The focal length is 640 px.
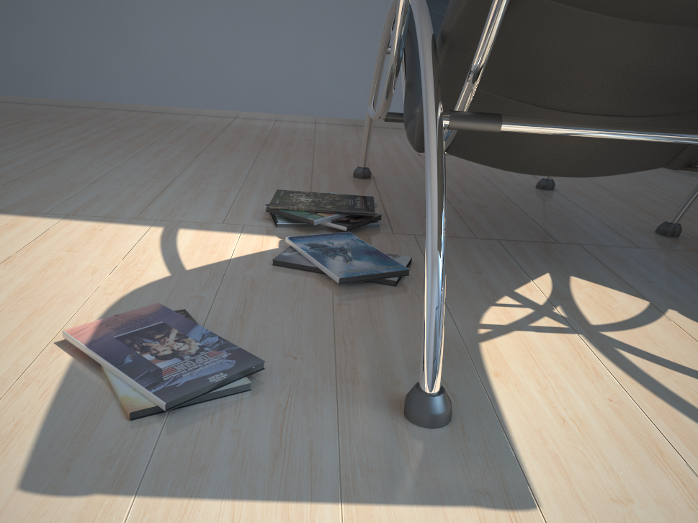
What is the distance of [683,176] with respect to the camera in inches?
124

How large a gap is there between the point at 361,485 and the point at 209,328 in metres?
0.51

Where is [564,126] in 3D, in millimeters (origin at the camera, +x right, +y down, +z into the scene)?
(362, -227, 1074)

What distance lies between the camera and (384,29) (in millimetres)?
1888

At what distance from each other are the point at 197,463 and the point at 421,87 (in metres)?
1.15

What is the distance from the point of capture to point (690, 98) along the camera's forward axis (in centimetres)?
125

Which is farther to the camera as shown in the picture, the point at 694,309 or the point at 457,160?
the point at 457,160

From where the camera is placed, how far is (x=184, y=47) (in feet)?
12.7

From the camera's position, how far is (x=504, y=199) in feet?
7.88

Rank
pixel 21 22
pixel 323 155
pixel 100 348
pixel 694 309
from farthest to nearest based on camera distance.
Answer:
pixel 21 22 → pixel 323 155 → pixel 694 309 → pixel 100 348

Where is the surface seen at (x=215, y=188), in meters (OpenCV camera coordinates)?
(-0.47, -0.26, 2.25)

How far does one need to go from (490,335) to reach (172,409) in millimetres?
639

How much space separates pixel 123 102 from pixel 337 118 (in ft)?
4.35

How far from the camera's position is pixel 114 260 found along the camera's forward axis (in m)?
1.51

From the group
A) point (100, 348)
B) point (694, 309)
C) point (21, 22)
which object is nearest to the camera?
point (100, 348)

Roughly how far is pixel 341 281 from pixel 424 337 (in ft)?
1.60

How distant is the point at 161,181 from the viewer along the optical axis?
228 cm

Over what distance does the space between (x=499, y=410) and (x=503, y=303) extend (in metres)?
0.46

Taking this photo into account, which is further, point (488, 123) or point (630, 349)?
point (630, 349)

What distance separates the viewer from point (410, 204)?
87.6 inches

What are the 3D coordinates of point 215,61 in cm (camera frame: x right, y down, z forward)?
(-81, -121, 389)

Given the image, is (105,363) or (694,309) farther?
(694,309)

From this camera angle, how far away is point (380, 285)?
148cm
